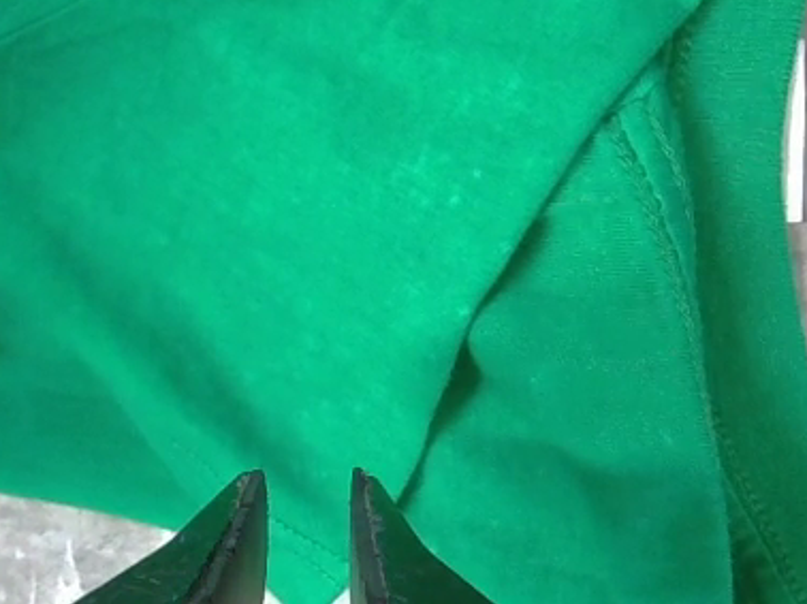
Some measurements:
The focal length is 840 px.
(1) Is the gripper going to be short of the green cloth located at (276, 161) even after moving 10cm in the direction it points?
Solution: no
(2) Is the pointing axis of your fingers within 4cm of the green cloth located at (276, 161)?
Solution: yes
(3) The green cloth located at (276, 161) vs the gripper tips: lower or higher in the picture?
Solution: higher
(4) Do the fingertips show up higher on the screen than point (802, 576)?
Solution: yes
